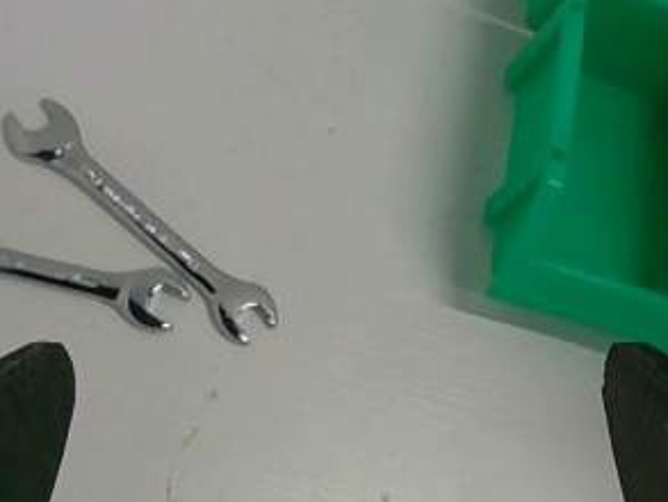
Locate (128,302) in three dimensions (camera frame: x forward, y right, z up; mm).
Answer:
(401, -91, -23)

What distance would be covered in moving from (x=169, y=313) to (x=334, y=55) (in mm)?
171

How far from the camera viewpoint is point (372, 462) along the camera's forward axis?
0.408m

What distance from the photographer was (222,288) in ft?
1.363

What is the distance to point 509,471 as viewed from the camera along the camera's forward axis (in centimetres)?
42.4

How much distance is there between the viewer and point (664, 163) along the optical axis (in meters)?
0.509

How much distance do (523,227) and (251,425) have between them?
0.503 ft

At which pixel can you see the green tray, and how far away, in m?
[639, 160], 0.514 m

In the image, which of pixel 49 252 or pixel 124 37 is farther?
pixel 124 37

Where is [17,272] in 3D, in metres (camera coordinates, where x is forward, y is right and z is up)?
(0.394, -0.138, -0.010)

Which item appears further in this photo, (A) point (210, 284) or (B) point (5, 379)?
(A) point (210, 284)

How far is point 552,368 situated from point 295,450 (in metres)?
0.142

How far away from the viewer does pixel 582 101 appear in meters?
0.518

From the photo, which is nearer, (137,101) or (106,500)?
(106,500)

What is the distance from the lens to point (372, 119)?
0.475 m

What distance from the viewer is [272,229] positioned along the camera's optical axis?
437 mm

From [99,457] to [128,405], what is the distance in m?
0.025

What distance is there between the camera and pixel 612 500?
43.3cm
